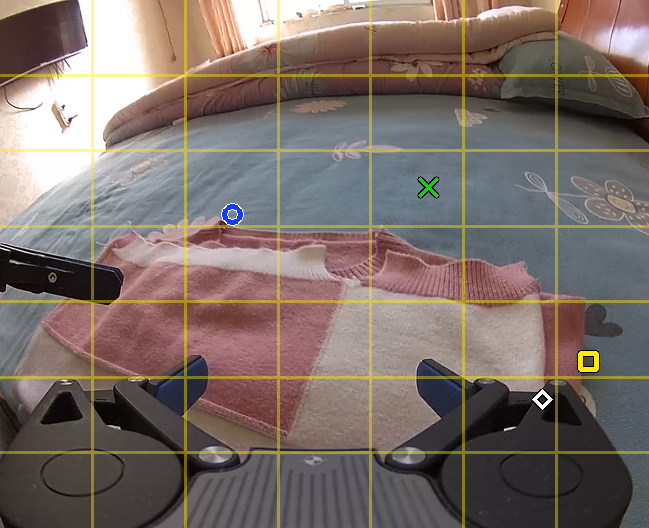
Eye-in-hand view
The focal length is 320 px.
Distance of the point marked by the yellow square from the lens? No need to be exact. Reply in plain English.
Depth: 16 centimetres.
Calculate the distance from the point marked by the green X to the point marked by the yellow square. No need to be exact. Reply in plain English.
Around 27 centimetres, point to point.
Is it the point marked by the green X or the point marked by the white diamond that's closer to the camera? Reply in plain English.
The point marked by the white diamond is closer.
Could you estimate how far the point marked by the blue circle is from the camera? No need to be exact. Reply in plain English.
41 centimetres from the camera.
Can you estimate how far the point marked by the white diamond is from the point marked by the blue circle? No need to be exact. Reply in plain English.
39 centimetres or so.
